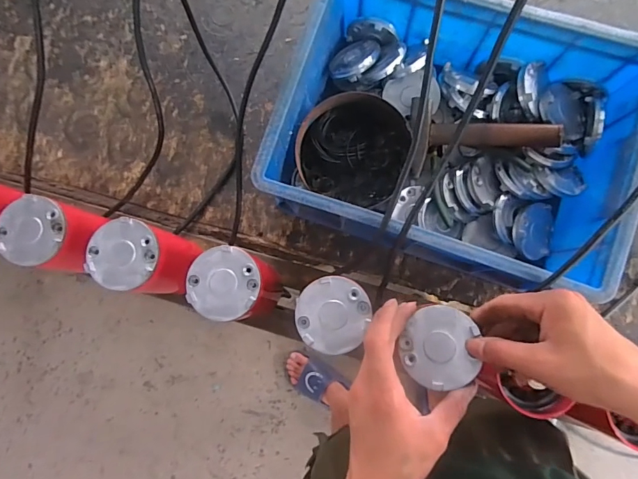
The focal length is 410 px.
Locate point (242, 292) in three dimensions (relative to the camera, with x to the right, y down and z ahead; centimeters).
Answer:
(-7.7, 5.3, 41.8)

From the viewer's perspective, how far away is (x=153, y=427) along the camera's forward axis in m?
1.383

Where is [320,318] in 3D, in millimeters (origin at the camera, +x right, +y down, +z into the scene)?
(1, 78, 409)

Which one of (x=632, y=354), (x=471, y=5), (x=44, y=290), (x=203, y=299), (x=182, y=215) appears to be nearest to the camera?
(x=632, y=354)

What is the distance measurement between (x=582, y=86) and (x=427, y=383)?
1.422ft

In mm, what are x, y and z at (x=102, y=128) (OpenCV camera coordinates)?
(-338, -173, 643)

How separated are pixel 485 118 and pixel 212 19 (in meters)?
0.446

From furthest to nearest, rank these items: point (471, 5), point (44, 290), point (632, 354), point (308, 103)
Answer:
point (44, 290) → point (308, 103) → point (471, 5) → point (632, 354)

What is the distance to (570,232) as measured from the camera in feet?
1.713

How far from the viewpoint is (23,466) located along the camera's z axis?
1391 mm

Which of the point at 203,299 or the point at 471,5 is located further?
the point at 471,5

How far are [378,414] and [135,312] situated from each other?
4.277 feet

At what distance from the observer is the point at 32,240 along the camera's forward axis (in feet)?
1.466

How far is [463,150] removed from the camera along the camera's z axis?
1.886 ft

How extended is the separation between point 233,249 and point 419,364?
213mm

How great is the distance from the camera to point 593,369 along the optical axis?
29.2 centimetres

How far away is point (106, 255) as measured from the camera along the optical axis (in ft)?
1.436

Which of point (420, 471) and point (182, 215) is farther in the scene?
point (182, 215)

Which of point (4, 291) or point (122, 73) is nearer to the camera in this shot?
point (122, 73)

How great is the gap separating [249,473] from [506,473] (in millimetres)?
1140

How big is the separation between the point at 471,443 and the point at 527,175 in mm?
335

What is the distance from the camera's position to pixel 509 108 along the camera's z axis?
1.744 feet

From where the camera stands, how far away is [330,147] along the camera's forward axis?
0.568m
